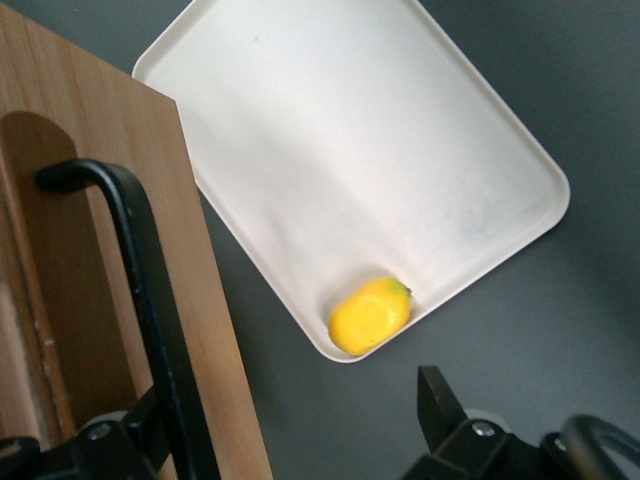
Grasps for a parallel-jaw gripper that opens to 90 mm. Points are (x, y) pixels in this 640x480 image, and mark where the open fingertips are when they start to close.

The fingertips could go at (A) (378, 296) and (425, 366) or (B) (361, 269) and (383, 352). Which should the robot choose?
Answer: B

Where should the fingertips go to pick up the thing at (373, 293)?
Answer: [[348, 280], [393, 342]]

